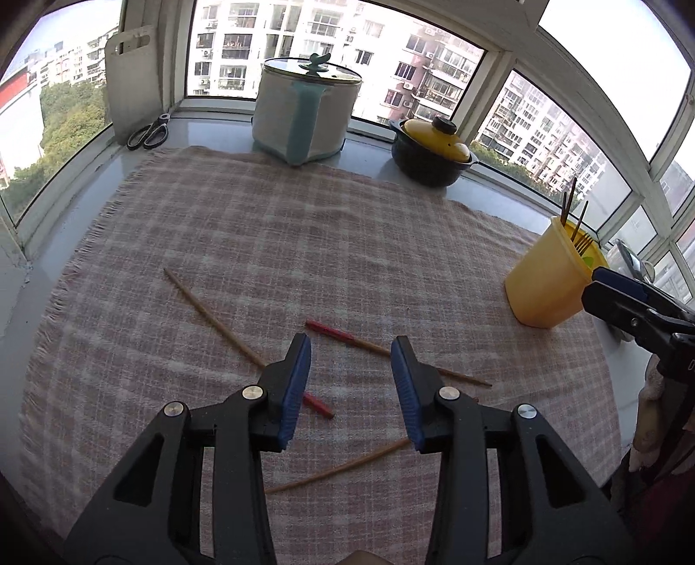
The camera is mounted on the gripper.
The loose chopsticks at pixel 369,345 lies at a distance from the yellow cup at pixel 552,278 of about 10 inches.
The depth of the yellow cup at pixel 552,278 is 11 inches.
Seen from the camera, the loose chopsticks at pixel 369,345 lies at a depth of 10 inches.
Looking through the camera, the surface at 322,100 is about 13 inches away.
